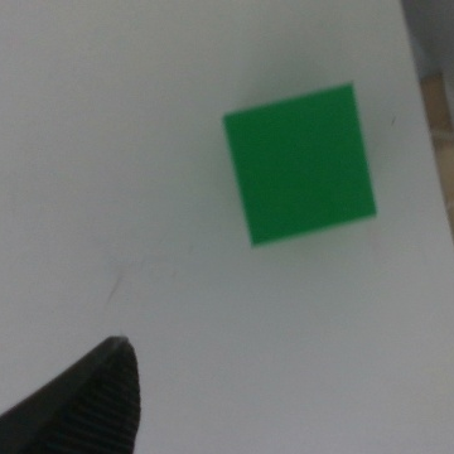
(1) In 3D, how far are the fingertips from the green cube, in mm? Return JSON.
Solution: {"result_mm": 107}
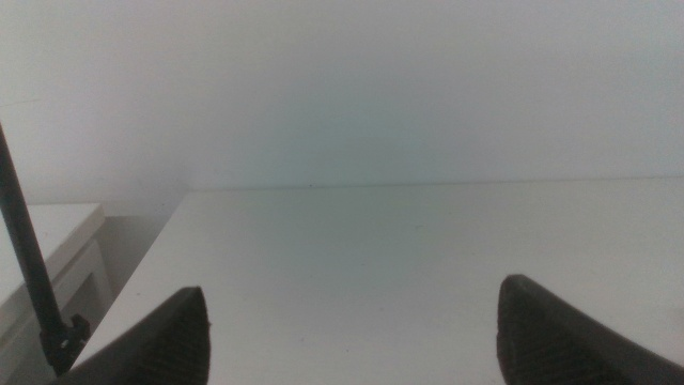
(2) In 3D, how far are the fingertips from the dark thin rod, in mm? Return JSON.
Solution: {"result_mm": 417}
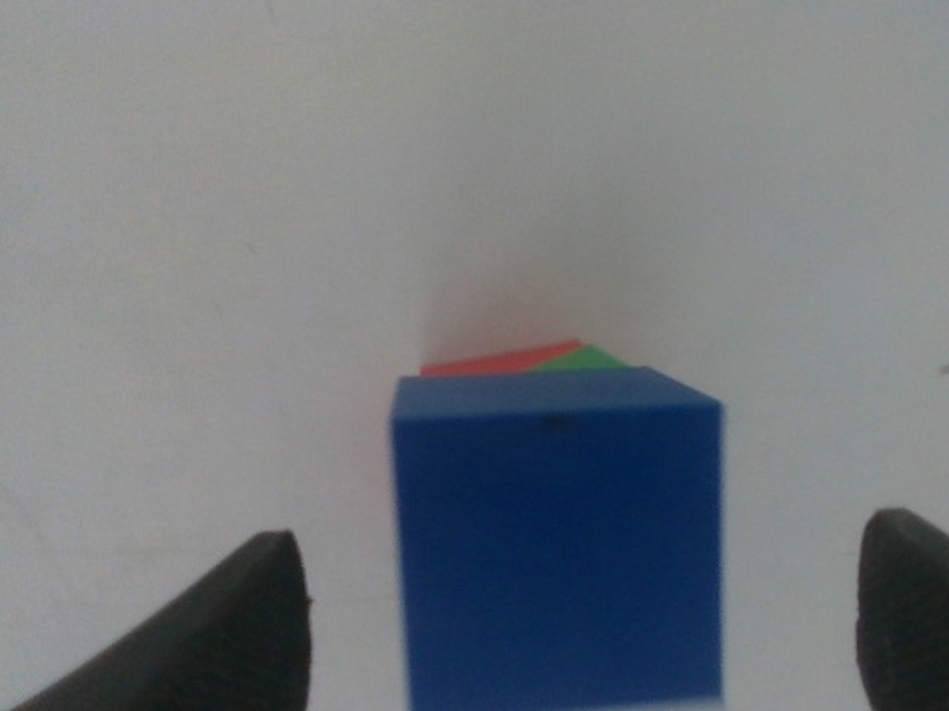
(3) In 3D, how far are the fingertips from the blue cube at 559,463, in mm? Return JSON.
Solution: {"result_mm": 35}
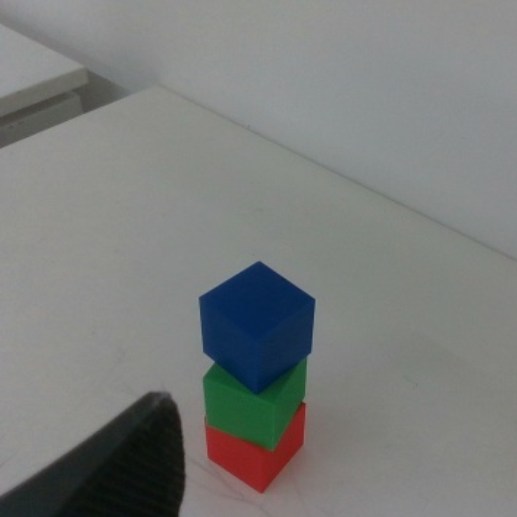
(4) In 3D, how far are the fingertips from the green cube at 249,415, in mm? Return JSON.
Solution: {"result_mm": 320}
